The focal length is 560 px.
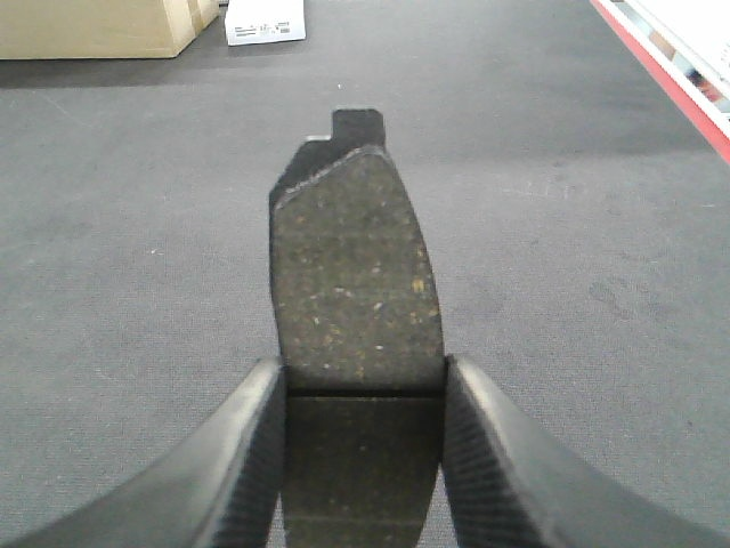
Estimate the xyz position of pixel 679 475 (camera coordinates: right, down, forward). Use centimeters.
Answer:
(19.8, 13.8, 35.6)

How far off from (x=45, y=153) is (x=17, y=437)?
457 millimetres

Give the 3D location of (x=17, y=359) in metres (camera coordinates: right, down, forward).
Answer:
(-0.283, 0.085, 0.463)

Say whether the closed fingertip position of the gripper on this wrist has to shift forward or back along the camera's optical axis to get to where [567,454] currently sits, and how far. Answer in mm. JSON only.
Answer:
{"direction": "back", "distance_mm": 35}

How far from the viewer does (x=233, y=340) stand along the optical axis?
0.463m

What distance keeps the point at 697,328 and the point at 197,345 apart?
399mm

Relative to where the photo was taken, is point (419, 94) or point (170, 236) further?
point (419, 94)

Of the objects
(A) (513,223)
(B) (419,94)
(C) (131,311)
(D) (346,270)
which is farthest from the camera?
(B) (419,94)

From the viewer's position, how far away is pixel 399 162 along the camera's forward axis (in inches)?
26.44

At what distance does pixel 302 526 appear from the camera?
0.416 feet

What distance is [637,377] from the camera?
0.415m

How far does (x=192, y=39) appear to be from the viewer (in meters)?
1.033

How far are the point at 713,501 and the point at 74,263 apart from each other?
558 millimetres

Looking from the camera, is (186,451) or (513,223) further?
(513,223)

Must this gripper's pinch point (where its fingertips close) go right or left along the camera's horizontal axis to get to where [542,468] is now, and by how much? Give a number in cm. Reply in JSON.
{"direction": "right", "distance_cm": 2.4}

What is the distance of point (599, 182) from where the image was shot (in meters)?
0.613

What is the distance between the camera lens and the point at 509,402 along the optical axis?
101 mm

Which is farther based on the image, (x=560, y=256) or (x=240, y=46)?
(x=240, y=46)

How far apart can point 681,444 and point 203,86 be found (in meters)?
0.784

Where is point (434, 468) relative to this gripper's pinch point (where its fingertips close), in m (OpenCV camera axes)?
(0.015, 0.016, 0.001)

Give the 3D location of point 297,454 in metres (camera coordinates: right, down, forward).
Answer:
(-0.014, 0.042, 0.120)

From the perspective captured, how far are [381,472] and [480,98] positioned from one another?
742 millimetres

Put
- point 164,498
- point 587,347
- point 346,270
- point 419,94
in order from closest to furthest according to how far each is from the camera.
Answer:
point 164,498, point 346,270, point 587,347, point 419,94

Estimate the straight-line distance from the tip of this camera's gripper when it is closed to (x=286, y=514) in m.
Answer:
0.032

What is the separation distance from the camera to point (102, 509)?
0.073 metres

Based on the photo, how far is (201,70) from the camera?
0.928 metres

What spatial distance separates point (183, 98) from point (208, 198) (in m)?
0.291
